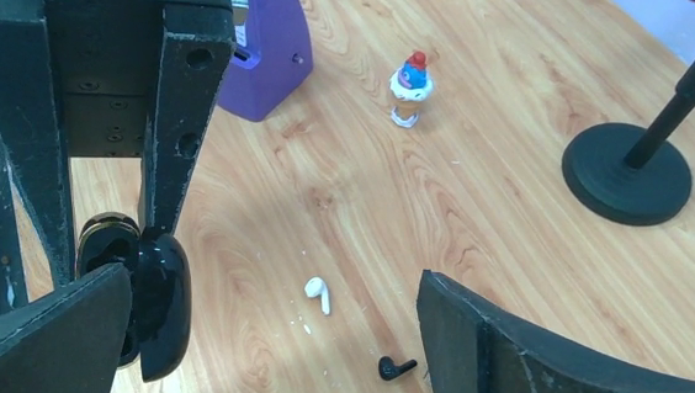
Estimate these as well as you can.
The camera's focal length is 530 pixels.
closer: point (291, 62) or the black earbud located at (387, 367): black earbud located at (387, 367)
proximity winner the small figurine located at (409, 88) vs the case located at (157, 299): case
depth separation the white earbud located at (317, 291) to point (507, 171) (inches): 4
